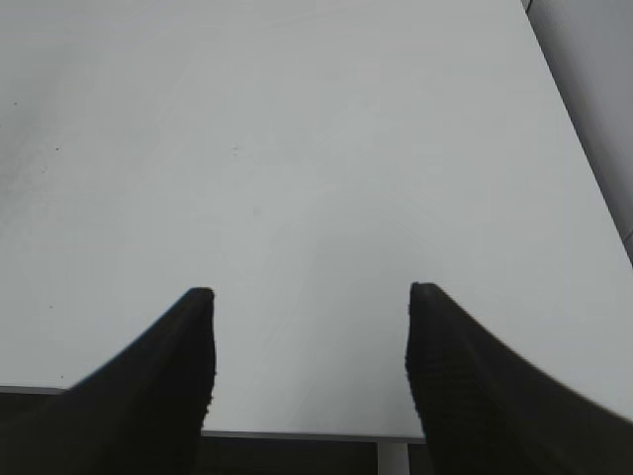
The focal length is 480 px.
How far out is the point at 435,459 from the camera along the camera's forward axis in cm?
10.2

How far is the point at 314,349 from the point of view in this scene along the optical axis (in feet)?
1.122

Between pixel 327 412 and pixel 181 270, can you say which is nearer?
pixel 327 412

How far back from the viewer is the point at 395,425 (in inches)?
12.30

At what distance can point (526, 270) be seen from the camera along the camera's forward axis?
380 mm

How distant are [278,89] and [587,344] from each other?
0.364 metres

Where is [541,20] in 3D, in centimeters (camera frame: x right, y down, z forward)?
(28.1, -25.2, 61.9)

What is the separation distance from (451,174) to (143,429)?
40.3cm

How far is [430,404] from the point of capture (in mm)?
103

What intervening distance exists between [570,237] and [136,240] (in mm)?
354

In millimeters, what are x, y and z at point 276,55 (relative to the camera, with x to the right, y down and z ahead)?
(-48, -184, 547)

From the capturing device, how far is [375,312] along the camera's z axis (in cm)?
35.9

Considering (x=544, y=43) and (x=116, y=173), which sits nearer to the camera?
(x=116, y=173)

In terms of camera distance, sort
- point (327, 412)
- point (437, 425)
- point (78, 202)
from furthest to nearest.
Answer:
1. point (78, 202)
2. point (327, 412)
3. point (437, 425)

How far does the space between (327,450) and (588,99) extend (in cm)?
43.6

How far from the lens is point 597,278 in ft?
1.232

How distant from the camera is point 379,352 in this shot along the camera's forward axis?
1.118 ft
